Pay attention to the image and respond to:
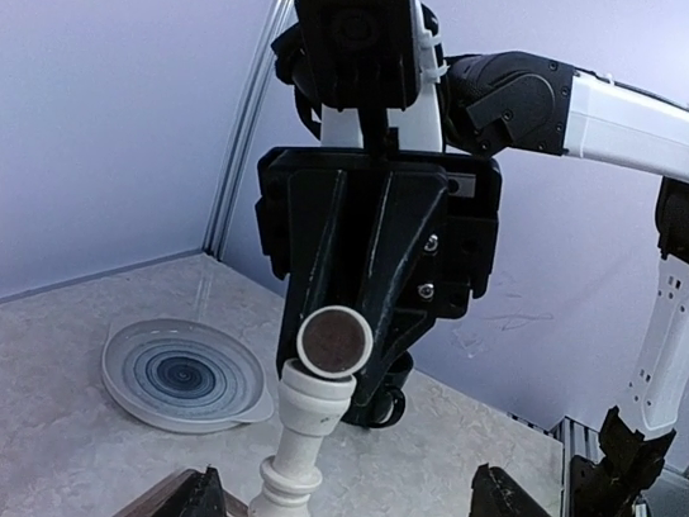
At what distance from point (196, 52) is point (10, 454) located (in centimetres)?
61.2

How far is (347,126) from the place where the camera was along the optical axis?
18.0cm

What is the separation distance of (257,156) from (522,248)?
0.509 meters

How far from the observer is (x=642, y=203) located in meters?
0.573

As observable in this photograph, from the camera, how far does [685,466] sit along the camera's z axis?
1.870ft

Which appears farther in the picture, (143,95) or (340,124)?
(143,95)

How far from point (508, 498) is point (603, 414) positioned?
2.409 ft

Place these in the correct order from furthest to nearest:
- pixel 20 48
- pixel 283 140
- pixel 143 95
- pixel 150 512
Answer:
pixel 283 140, pixel 143 95, pixel 20 48, pixel 150 512

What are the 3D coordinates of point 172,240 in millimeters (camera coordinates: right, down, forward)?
(-316, -35, 785)

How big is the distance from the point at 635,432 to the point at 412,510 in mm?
254

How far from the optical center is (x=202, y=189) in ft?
2.619

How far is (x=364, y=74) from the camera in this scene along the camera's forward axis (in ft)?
0.454

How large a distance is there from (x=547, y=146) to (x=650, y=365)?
0.927ft

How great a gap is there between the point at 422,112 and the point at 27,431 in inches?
16.10

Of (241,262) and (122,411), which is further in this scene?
(241,262)

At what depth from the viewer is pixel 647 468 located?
1.232 ft

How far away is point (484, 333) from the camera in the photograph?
704 millimetres

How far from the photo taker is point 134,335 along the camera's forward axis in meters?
0.490

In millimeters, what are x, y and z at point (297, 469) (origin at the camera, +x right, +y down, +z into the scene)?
(-11, 50, 98)

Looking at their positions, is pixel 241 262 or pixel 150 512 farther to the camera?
pixel 241 262

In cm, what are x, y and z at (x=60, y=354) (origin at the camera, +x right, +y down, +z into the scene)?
(-31.9, 10.5, 42.5)

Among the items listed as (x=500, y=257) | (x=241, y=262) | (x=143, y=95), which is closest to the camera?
(x=143, y=95)

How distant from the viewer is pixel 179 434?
0.394m
